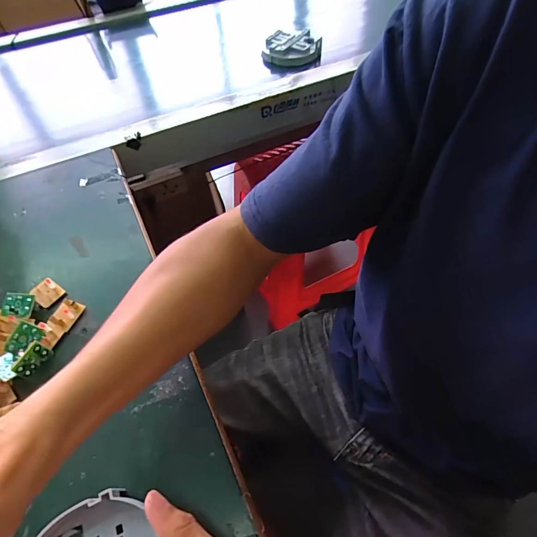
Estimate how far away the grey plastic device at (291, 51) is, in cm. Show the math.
Edge pixels: (261, 51), (321, 49)
Physical size ≈ 11.0 cm
Apparent size = √((321 - 261)² + (51 - 49)²) = 60 px
Focal length ≈ 360 px
Depth = focal length × physical size / apparent size = 360 × 11.0 / 60 = 66.0 cm
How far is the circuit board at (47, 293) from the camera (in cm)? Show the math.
Edge pixels: (36, 303), (58, 284)
Physical size ≈ 3.0 cm
Apparent size = √((58 - 36)² + (303 - 284)²) = 29 px
Depth = focal length × physical size / apparent size = 360 × 3.0 / 29 = 37.2 cm
